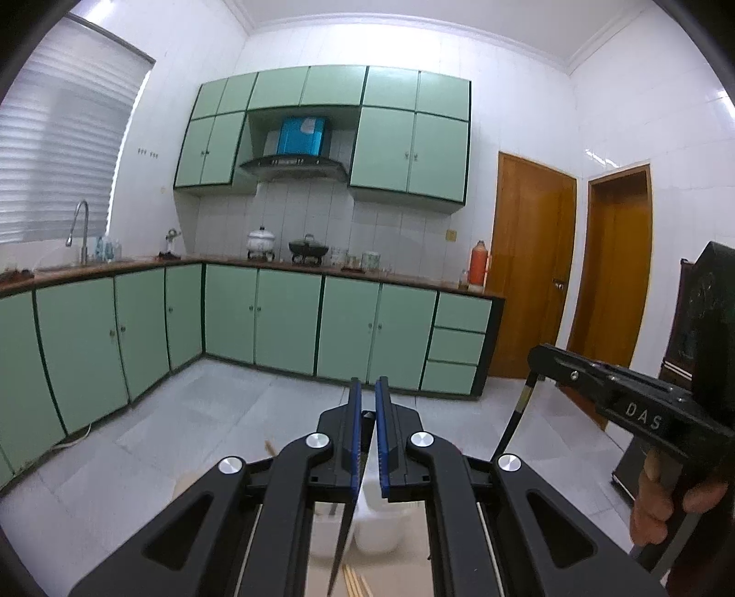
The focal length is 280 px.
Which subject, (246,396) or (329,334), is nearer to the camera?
(246,396)

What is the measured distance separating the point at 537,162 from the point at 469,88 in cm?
95.8

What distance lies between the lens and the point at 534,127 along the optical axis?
1.863 meters

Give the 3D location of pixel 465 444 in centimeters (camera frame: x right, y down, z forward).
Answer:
(54.6, 73.3, 137.4)

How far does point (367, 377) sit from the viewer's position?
188.5cm

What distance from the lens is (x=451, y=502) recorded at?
5.3 centimetres

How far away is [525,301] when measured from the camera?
222.1cm

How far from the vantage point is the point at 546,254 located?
6.932ft

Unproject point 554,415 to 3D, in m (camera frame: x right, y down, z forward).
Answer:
(1.425, 0.785, 1.693)

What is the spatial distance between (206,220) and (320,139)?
4.376 feet

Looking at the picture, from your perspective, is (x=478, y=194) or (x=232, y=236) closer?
(x=478, y=194)

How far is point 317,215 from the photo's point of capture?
7.223 feet

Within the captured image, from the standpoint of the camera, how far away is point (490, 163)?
199.3 cm

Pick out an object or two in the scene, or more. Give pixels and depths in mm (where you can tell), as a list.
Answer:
- black chopstick (343,542)
- white utensil holder (376,528): 291 mm

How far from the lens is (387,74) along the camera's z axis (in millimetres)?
1502

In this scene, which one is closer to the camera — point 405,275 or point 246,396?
point 246,396

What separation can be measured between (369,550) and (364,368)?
5.119 feet

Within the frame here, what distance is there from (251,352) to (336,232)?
45.52 inches
